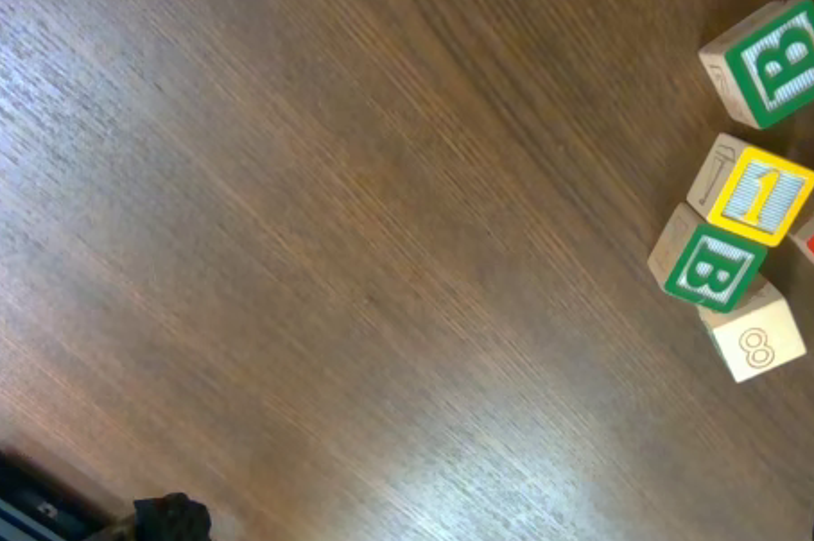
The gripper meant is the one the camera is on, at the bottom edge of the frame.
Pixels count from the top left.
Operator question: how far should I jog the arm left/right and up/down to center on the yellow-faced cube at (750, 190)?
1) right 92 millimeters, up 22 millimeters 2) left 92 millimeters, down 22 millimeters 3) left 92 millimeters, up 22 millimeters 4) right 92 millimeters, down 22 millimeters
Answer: 1)
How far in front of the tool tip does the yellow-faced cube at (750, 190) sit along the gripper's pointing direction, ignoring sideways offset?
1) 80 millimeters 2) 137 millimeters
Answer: 2)
